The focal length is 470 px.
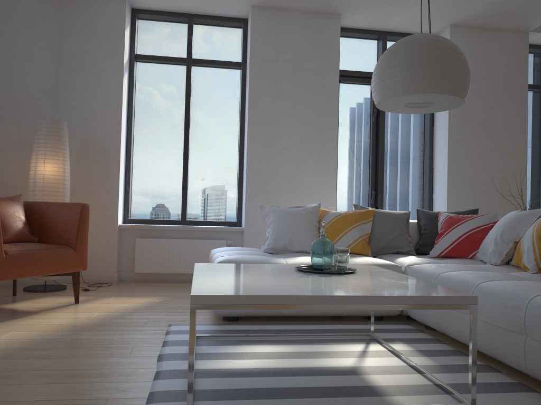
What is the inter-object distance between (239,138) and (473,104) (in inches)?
108

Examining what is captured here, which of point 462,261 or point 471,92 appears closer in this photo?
point 462,261

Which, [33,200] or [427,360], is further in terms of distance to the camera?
[33,200]

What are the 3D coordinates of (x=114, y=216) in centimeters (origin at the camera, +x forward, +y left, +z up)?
(479, 159, -14)

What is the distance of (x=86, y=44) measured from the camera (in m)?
4.79

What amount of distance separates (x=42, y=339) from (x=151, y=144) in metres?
3.06

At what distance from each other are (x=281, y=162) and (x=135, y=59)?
2017mm

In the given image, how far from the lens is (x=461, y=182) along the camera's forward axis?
536 cm

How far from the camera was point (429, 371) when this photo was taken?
7.30ft

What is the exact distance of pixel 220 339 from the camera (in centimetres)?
268

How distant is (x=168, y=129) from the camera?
535 centimetres

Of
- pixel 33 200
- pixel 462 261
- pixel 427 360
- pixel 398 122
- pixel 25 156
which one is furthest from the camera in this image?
pixel 398 122

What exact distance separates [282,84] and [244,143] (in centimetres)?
79

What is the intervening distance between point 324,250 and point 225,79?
348 centimetres

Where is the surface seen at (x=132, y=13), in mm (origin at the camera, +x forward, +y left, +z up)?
(5201, 1534, 2103)

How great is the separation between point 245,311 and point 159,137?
2861 millimetres

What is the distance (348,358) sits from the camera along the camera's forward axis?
2388 millimetres

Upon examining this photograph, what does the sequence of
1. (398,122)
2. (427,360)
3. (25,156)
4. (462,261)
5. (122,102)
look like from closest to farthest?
1. (427,360)
2. (462,261)
3. (25,156)
4. (122,102)
5. (398,122)

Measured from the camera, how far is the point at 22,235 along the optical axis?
3478 mm

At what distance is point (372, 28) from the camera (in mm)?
5576

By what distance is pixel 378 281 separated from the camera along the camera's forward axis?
2145 millimetres

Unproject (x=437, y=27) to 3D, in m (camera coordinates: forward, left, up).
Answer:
(5.48, -1.95, 2.05)

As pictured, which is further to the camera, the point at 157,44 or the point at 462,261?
the point at 157,44
